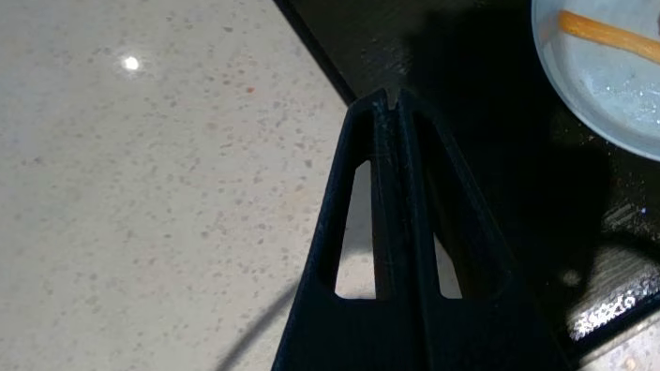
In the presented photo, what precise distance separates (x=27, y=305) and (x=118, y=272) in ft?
0.198

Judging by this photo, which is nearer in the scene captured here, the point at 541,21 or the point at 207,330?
the point at 541,21

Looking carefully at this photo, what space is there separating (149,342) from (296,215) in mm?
103

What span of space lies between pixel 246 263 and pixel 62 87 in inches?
5.65

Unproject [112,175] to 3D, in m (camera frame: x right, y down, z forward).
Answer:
(-0.116, -0.006, 0.324)

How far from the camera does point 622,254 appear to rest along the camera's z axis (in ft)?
0.841

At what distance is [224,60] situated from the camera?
1.006 feet

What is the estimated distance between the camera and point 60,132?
33.4 centimetres

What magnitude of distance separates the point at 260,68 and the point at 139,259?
0.383 ft

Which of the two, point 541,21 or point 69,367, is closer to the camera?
point 541,21

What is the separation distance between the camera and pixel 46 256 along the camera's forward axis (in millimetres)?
335

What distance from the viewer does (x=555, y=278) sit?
26.5cm

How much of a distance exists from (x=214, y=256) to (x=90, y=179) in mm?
83

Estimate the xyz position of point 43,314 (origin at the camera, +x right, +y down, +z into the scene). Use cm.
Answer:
(-15.5, 6.9, 33.6)

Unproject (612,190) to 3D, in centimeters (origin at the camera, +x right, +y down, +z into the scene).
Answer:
(11.9, 0.2, 25.7)

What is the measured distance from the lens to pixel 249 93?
303 mm

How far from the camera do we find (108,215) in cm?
32.5

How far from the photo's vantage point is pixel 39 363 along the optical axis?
0.337 m

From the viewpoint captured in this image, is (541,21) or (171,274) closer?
(541,21)

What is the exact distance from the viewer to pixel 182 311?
312 millimetres

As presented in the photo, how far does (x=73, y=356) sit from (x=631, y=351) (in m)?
0.272
